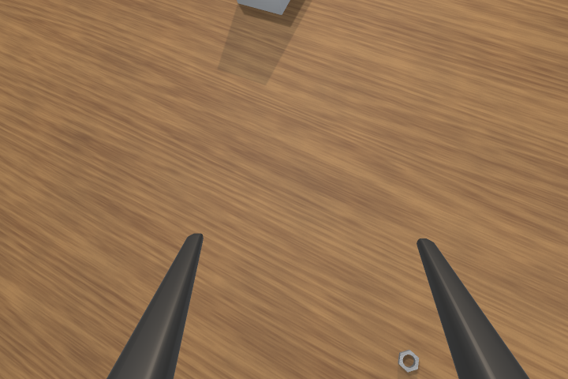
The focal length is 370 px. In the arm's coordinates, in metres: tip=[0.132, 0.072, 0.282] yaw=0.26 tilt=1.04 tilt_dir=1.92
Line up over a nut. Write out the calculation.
Nut: pixel (415, 361)
Spot straight below the gripper: (327, 286)
Gap right in the picture ~ 0.061 m
Gap up in the picture ~ -0.050 m
Picture right, in the arm's axes = (cos(yaw), sin(yaw)) = (cos(0.26), sin(0.26)) = (0.966, 0.257)
Picture up, in the arm's axes = (-sin(yaw), cos(yaw)) = (-0.257, 0.966)
Move = gap right * picture right + gap up * picture up = 0.061 * (0.966, 0.257) + (-0.050) * (-0.257, 0.966) = (0.072, -0.033) m
Target = tip + move = (0.132, 0.072) + (0.072, -0.033) = (0.204, 0.039) m
Length of the move = sqrt(0.072**2 + (-0.033)**2) = 0.079 m
Lined up to begin with (within 0.02 m)? 0.079 >= 0.02, so no
